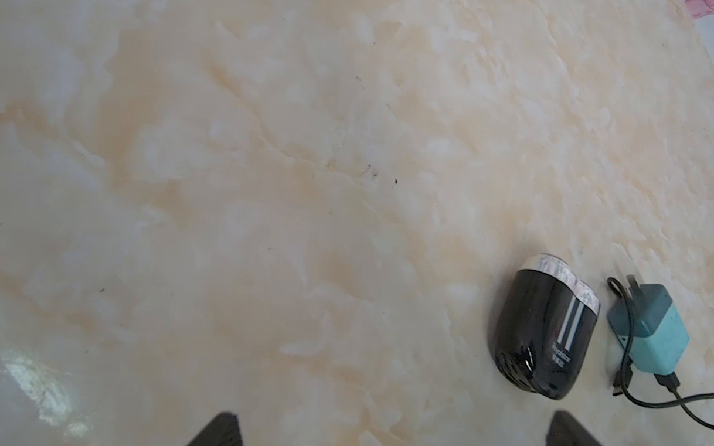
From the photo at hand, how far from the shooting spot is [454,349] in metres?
0.22

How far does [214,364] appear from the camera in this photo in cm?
17.2

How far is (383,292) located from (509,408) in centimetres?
10.4

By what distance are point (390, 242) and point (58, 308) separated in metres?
0.14

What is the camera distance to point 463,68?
0.823 ft

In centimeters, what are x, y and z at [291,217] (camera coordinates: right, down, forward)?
(-3.0, -0.3, 19.3)

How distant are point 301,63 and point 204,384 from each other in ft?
0.48

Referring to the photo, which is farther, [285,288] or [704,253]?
[704,253]

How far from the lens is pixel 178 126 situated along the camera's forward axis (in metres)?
0.18

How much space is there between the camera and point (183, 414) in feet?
0.54

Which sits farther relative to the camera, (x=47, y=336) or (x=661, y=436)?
(x=661, y=436)

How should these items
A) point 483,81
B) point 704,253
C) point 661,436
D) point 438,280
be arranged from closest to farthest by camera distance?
point 438,280, point 483,81, point 661,436, point 704,253

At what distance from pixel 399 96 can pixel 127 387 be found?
182 millimetres

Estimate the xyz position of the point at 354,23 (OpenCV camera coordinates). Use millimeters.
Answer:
(0, -106, 223)

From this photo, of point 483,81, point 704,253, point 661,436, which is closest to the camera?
point 483,81

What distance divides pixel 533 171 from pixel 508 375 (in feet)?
0.42

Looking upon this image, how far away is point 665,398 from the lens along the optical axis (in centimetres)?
28.6

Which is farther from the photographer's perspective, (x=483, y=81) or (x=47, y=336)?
(x=483, y=81)

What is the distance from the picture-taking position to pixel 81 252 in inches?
6.32

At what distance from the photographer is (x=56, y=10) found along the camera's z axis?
16.9 cm

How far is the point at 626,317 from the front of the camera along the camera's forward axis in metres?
0.26

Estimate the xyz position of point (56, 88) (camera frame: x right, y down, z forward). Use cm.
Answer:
(-11.5, -4.9, 16.5)

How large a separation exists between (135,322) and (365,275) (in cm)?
9.9
